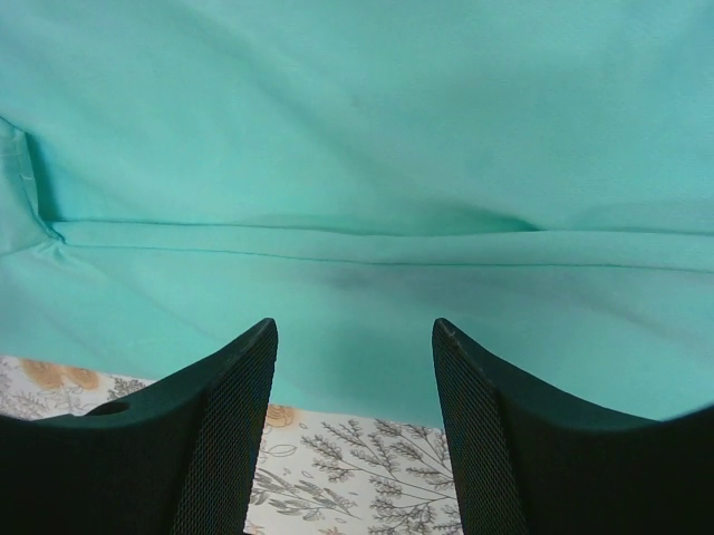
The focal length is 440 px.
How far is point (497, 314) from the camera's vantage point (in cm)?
18.2

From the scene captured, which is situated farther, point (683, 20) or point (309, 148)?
point (309, 148)

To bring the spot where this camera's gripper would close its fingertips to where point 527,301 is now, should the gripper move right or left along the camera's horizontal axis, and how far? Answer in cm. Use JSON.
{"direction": "right", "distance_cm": 7.0}

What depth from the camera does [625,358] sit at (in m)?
0.171

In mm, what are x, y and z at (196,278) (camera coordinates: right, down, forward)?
(-83, 3, 227)

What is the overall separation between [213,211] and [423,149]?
10.4cm

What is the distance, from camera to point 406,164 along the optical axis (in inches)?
6.73

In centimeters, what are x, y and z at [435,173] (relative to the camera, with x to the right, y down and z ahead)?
(3.0, -3.8, 16.9)

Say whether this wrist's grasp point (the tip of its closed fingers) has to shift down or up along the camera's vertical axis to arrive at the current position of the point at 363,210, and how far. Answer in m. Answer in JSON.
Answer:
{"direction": "up", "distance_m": 0.045}

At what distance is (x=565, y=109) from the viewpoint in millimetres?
147

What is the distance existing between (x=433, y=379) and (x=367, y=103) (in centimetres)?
12.4

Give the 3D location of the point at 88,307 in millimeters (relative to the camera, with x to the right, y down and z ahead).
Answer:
(-164, 21, 266)

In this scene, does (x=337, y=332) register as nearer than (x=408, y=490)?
Yes

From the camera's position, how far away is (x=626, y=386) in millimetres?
175

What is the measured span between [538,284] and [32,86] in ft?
0.841

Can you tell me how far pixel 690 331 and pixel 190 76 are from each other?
0.223 m

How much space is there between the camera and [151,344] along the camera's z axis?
25.8 cm

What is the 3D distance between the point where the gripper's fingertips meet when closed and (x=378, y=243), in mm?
50

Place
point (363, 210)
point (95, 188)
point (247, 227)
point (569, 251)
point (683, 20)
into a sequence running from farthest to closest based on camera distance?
1. point (95, 188)
2. point (247, 227)
3. point (363, 210)
4. point (569, 251)
5. point (683, 20)

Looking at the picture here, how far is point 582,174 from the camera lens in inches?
5.99

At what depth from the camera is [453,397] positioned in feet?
0.382

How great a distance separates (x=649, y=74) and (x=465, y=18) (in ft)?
0.200

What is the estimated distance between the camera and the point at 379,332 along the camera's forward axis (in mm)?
204

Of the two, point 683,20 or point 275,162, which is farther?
point 275,162

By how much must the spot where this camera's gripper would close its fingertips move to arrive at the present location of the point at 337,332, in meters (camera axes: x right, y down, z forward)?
(-0.008, 0.010, 0.062)

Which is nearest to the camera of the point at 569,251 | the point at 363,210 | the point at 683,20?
the point at 683,20
